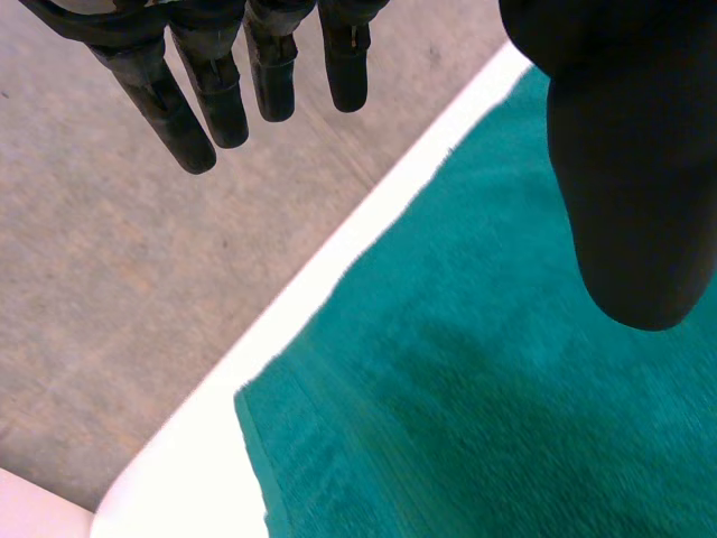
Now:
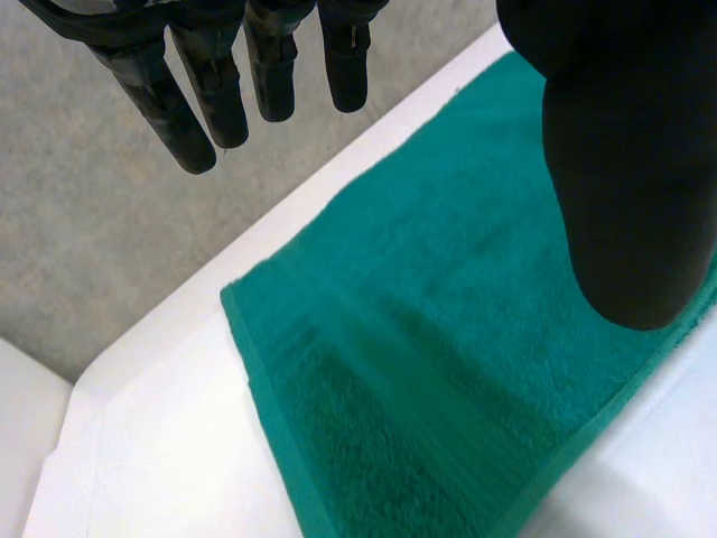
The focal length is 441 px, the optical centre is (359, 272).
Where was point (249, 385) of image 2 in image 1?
[266, 521]
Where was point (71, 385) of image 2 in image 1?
[91, 513]
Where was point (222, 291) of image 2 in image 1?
[236, 397]
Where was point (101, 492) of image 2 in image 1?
out of view
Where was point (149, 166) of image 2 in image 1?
[150, 273]
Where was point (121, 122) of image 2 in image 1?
[118, 235]
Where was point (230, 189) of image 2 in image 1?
[234, 282]
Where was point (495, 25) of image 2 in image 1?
[478, 74]
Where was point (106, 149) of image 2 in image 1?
[106, 263]
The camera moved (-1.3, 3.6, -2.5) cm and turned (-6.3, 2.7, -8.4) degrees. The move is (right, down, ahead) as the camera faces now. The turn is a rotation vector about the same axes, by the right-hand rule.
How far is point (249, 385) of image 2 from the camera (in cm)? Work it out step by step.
In image 1: (266, 521)
Lens distortion: small
Corrected for the turn = (266, 521) rotated by (6.3, -2.7, 8.4) degrees = (219, 447)
Disparity in y = 447 - 385 = 62 px
Pixels from centre = 447 - 272 = 175 px
Depth = (focal length × move down - pixels from centre × move ahead) / disparity = (441 × 3.6 - 175 × (-2.5)) / 62 = (1587.6 - (-437.5)) / 62 = 2025.1 / 62 = 32.7 cm
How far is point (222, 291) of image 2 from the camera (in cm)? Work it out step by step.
In image 1: (236, 397)
Lens distortion: small
Corrected for the turn = (236, 397) rotated by (6.3, -2.7, 8.4) degrees = (203, 327)
Disparity in y = 327 - 291 = 36 px
Pixels from centre = 327 - 272 = 55 px
Depth = (focal length × move down - pixels from centre × move ahead) / disparity = (441 × 3.6 - 55 × (-2.5)) / 36 = (1587.6 - (-137.5)) / 36 = 1725.1 / 36 = 47.9 cm
